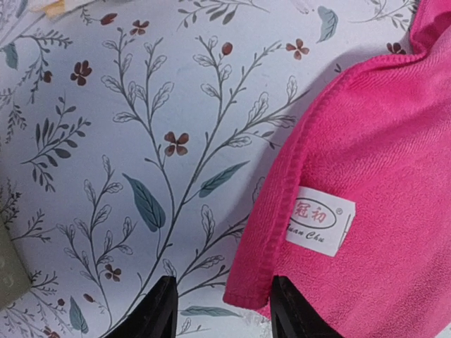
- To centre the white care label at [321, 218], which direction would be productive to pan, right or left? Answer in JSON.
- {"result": "right"}
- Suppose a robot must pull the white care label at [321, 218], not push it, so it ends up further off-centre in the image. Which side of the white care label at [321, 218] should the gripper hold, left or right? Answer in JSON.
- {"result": "right"}
